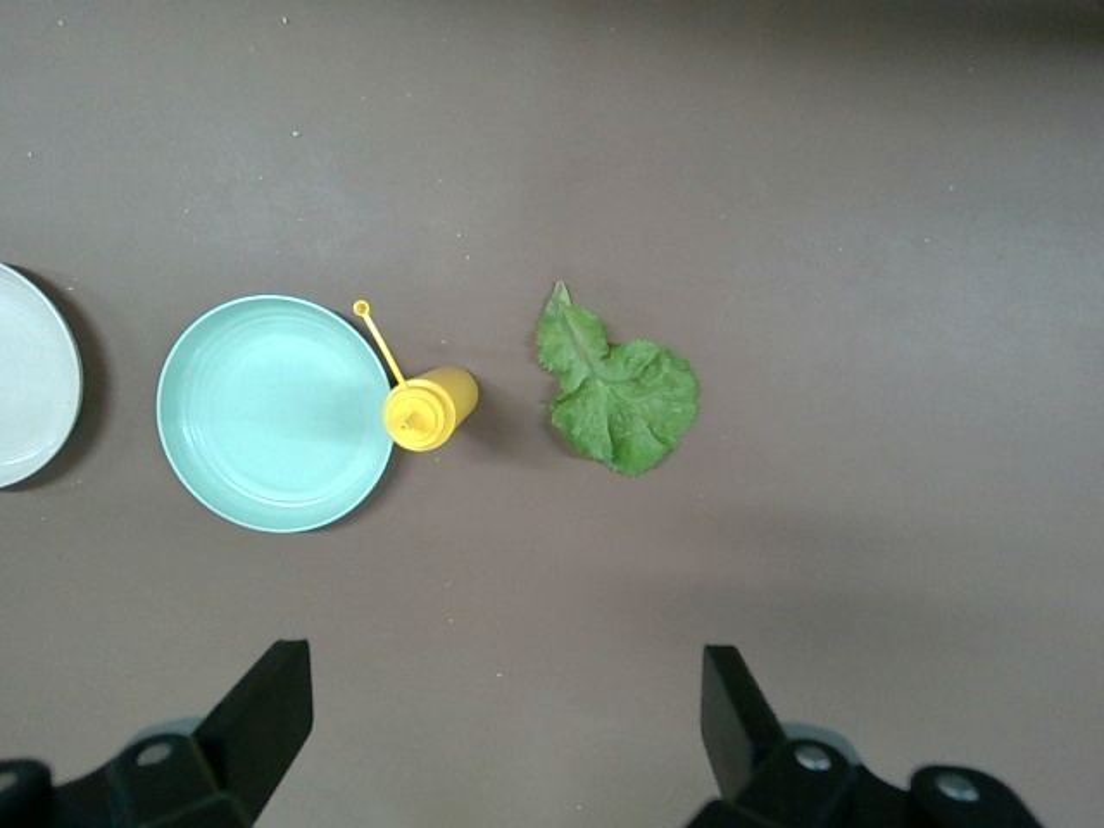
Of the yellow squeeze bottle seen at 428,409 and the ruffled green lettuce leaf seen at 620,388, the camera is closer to the yellow squeeze bottle.
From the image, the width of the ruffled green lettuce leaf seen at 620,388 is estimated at 10.0 centimeters.
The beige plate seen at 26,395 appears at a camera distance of 56.2 centimeters.
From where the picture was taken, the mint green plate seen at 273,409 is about 56.7 centimeters away.
